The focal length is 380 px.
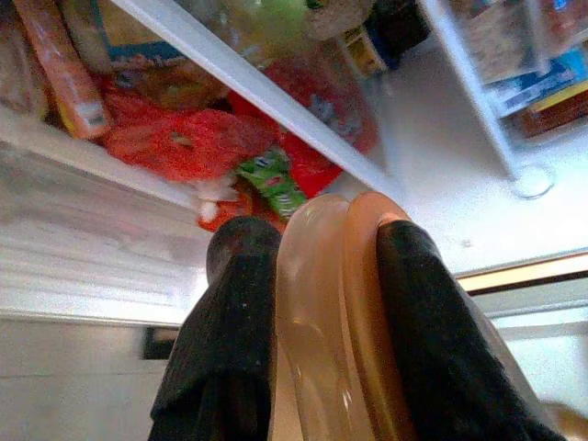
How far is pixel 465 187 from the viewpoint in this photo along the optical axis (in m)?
0.503

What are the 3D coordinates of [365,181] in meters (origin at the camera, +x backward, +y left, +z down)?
(-0.490, -0.087, -0.050)

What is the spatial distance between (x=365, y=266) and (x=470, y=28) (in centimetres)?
31.2

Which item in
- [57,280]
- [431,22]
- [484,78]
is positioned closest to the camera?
[431,22]

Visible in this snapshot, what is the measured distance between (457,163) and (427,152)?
0.149ft

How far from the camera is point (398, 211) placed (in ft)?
0.348

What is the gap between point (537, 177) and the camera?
1.505 feet

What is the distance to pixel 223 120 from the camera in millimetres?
401

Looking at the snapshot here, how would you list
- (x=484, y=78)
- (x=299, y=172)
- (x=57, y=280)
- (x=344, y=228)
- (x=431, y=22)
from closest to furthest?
(x=344, y=228) → (x=431, y=22) → (x=484, y=78) → (x=299, y=172) → (x=57, y=280)

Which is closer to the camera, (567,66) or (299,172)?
(567,66)

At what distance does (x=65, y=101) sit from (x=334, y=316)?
39.4 centimetres

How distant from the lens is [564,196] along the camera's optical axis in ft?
1.454

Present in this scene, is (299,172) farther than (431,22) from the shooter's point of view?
Yes

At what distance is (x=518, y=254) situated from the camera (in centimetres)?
46.5

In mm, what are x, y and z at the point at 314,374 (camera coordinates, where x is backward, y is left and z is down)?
(-70, -3, 29)

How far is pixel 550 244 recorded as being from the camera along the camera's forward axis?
447 millimetres

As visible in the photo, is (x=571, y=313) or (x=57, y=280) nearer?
(x=571, y=313)

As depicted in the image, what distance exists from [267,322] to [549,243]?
492mm

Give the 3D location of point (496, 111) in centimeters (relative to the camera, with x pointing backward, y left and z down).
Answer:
(-37.7, -20.0, -11.0)

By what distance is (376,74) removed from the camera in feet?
1.978

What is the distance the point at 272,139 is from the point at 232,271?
390 mm

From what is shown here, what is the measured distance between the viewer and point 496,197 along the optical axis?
0.482m

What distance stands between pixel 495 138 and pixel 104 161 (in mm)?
443
